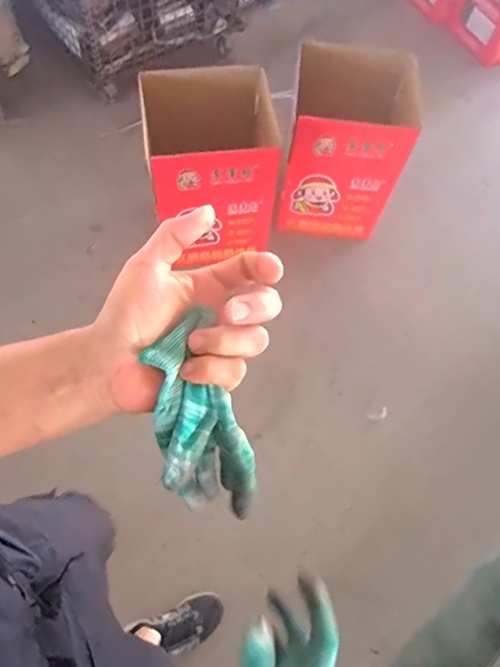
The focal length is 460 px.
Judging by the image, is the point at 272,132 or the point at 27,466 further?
the point at 272,132

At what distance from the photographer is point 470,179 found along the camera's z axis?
1733 mm

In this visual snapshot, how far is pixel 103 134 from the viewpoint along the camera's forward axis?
1.931m

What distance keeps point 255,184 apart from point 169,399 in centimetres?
119.0

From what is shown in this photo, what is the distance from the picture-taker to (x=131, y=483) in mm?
1352

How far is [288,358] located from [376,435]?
370mm

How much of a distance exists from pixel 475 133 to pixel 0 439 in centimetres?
207.2

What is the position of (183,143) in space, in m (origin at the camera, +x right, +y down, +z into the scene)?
(-0.224, -0.637, 1.539)

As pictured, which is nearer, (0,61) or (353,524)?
(353,524)

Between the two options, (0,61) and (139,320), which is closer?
(139,320)

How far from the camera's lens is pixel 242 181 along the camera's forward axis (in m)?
1.352

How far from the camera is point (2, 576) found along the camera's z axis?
44.7 cm

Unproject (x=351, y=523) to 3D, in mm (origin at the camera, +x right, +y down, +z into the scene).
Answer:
(294, 550, 1320)

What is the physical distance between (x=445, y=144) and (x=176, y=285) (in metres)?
1.758

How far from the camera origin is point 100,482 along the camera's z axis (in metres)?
1.341

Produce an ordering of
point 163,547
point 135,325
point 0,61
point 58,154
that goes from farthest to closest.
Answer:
1. point 58,154
2. point 0,61
3. point 163,547
4. point 135,325

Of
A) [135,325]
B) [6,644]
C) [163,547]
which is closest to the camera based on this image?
[135,325]

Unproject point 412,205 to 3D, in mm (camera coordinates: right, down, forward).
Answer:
(614, -485, 1741)

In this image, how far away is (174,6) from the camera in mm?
1747

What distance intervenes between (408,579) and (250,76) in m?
1.540

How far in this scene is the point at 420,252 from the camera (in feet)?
5.730

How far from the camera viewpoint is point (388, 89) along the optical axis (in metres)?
1.562

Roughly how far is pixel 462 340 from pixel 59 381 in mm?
1630
